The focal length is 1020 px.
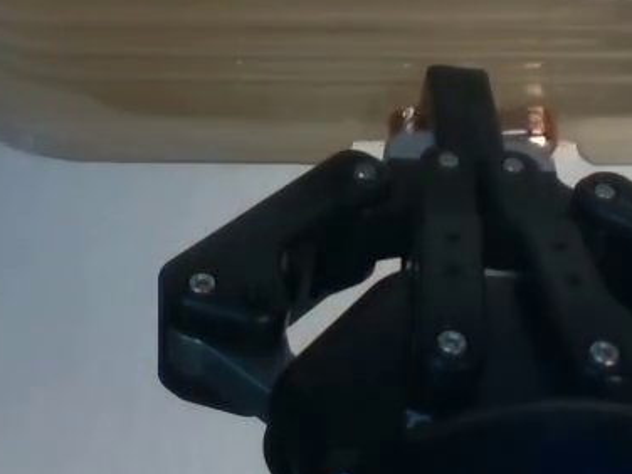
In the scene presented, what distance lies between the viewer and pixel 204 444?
0.620 m

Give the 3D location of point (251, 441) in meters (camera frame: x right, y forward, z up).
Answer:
(-0.039, 0.618, -0.124)

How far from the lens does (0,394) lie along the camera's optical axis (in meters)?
0.603

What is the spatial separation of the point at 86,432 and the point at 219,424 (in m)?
0.081

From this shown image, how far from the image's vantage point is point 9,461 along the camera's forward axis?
0.626 m

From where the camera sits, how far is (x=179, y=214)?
551 mm

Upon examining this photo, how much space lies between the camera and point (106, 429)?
61.5cm

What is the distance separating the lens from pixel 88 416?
611 millimetres

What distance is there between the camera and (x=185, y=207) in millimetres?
549

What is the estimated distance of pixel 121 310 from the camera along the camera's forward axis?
22.72 inches

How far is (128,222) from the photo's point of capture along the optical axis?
21.78 inches

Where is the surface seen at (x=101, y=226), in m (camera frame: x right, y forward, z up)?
(-0.116, 0.554, 0.006)

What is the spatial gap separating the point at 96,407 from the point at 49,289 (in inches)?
3.26

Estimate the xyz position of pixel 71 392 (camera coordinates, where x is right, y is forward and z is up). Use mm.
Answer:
(-145, 602, -92)
